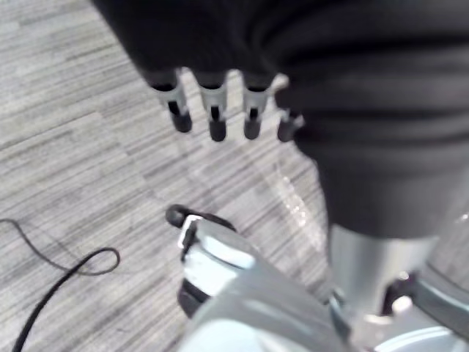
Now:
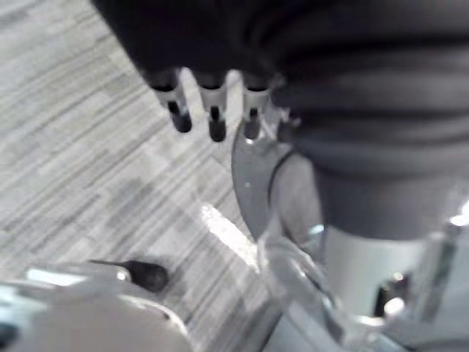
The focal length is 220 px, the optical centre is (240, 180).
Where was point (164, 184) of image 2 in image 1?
[252, 150]
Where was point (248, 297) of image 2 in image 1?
[305, 269]
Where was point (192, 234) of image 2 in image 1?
[268, 199]
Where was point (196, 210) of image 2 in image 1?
[274, 181]
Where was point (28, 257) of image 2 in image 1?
[142, 181]
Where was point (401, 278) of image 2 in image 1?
on the gripper
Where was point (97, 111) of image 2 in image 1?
hidden
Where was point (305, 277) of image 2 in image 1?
hidden
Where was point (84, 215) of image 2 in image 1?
[189, 158]
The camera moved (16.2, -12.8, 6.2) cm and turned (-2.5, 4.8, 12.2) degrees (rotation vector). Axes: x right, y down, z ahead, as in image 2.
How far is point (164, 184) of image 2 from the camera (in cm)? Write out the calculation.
Same point in image 1: (252, 150)
Lens distortion: small
Corrected for the turn = (252, 150) rotated by (2.5, -4.8, -12.2) degrees = (226, 140)
Shift in x = 226 − 164 = 62 px
Pixels from centre = 226 − 240 = -14 px
Depth = (focal length × move right − pixels from centre × move ahead) / shift = (220 × 16.2 − (-14) × 6.2) / 62 = (3564 − (-86.8)) / 62 = 3650.8 / 62 = 58.9 cm
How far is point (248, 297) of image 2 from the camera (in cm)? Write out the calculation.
Same point in image 1: (305, 269)
Lens distortion: small
Corrected for the turn = (305, 269) rotated by (2.5, -4.8, -12.2) degrees = (300, 243)
Shift in y = 243 − 297 = -54 px
Pixels from centre = 243 − 180 = 63 px
Depth = (focal length × move down − pixels from centre × move ahead) / shift = (220 × (-12.8) − 63 × 6.2) / (-54) = (-2816 − 390.6) / (-54) = -3206.6 / (-54) = 59.4 cm
